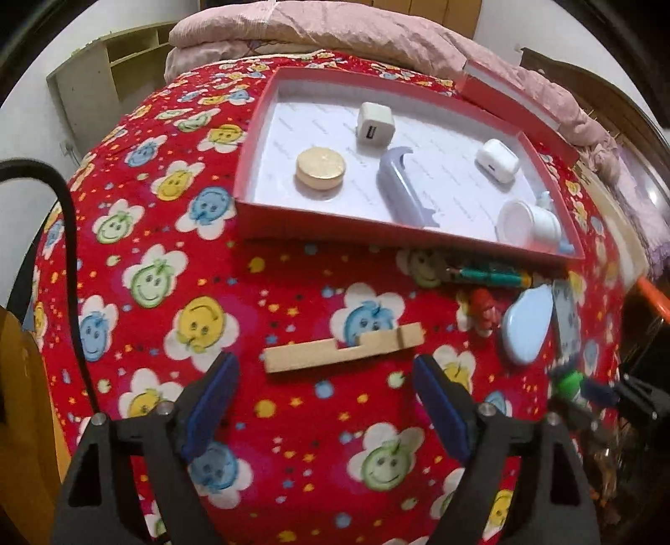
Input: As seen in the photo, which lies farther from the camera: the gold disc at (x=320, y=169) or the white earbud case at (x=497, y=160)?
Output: white earbud case
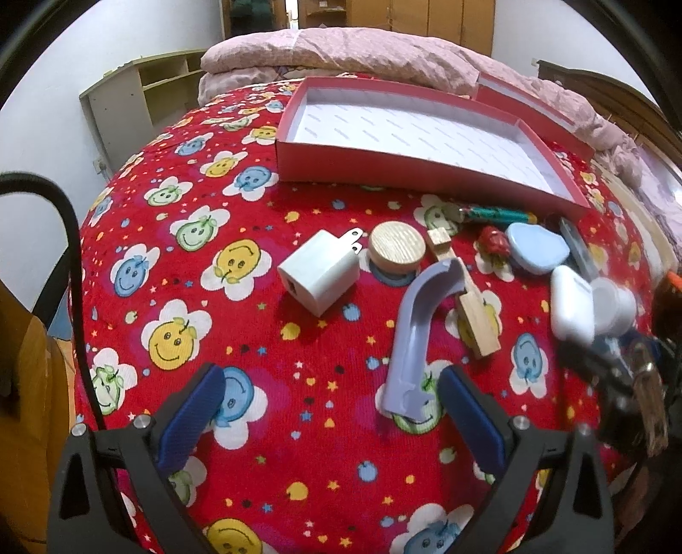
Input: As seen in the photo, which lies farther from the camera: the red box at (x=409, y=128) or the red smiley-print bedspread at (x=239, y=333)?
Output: red box
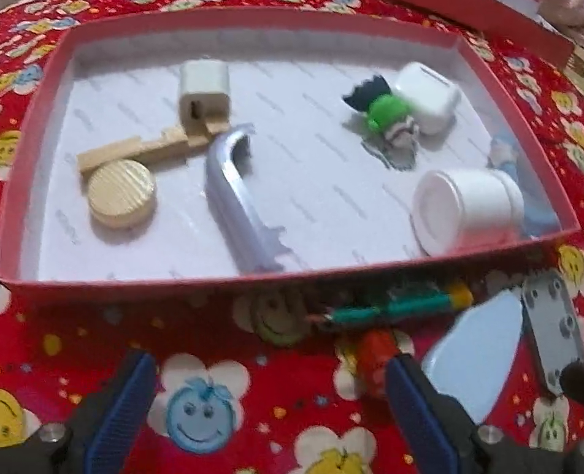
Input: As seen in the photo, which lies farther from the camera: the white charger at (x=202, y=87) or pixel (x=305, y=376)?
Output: white charger at (x=202, y=87)
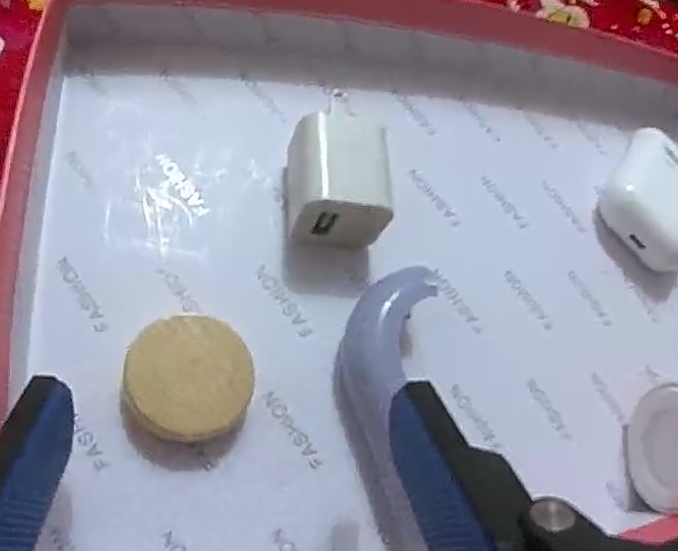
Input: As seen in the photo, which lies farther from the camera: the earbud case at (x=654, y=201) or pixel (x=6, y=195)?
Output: earbud case at (x=654, y=201)
